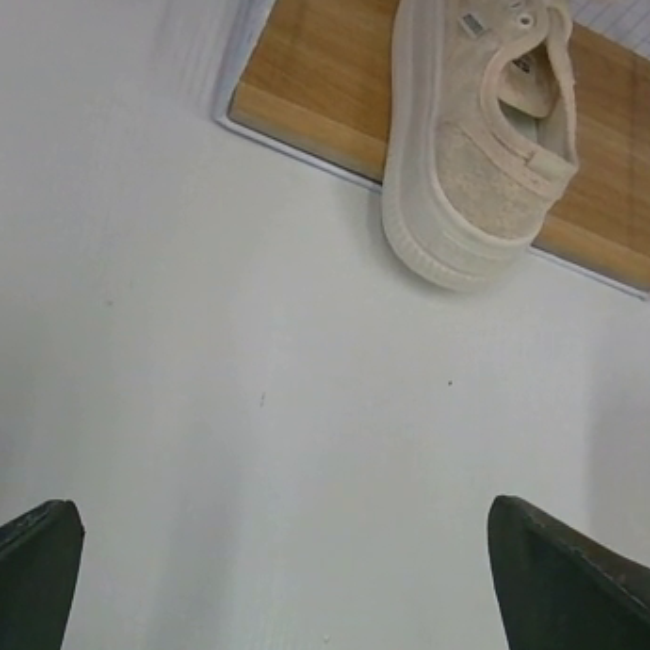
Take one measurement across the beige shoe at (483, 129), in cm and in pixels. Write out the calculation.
True size ≈ 9.7 cm
Opposite edges: (392, 127), (574, 131)
Size in the image = √((574 − 392)² + (131 − 127)²) = 182 px
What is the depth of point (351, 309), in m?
0.392
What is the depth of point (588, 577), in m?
0.099
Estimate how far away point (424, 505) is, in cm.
37.6
